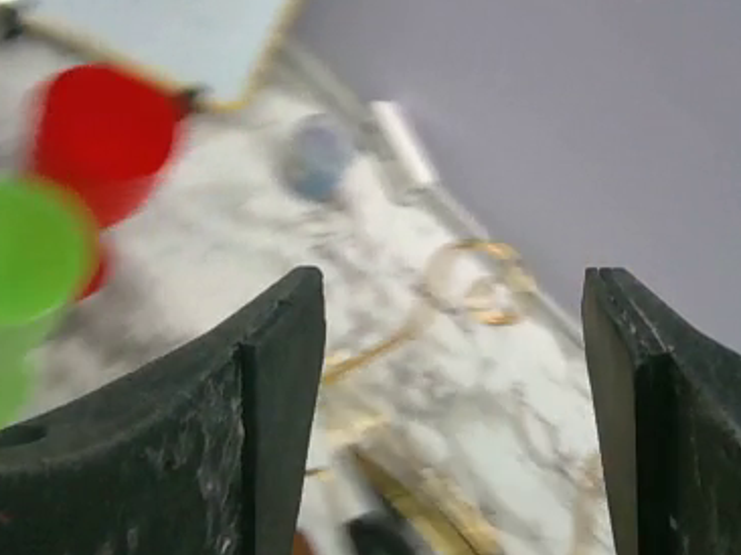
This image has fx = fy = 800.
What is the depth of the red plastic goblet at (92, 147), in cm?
49.1
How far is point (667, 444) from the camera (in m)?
0.089
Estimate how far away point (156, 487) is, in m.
0.071
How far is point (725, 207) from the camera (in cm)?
68.1
